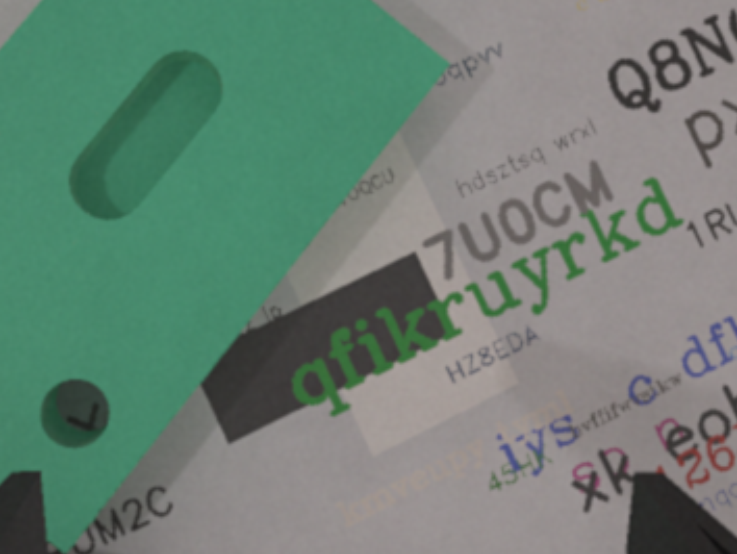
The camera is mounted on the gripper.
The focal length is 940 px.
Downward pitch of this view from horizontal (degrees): 80°
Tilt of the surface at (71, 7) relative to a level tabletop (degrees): 0°
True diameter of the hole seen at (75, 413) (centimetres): 1.8 centimetres
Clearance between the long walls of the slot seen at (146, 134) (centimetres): 2.1 centimetres
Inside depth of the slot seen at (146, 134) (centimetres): 1.3 centimetres
